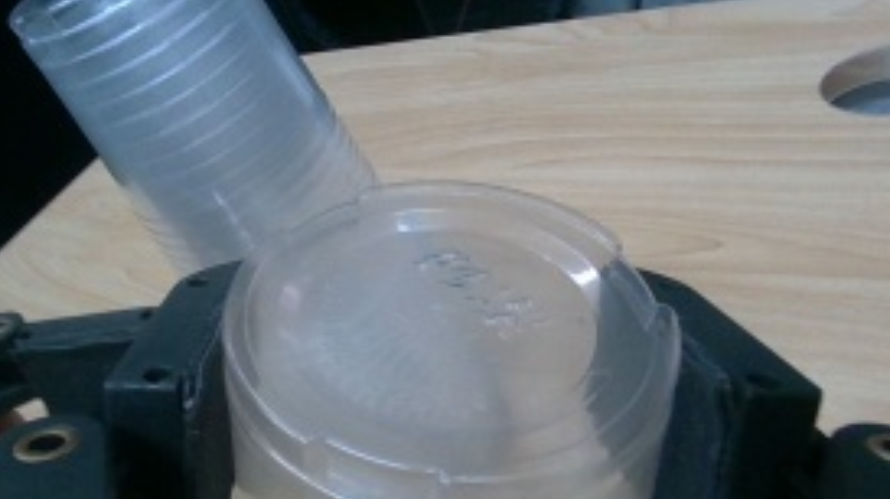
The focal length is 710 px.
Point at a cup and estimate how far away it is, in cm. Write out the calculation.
Pixel: (454, 340)
Opposite edges: (233, 430), (663, 430)
Size in the image = 663 - 233 = 430 px
True size ~ 4.8 cm
Depth = focal length * true size / size in the image = 710 * 4.8 / 430 = 7.9 cm
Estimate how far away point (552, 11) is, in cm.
161.8
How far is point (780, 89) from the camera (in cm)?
31.2
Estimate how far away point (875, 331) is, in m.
0.216
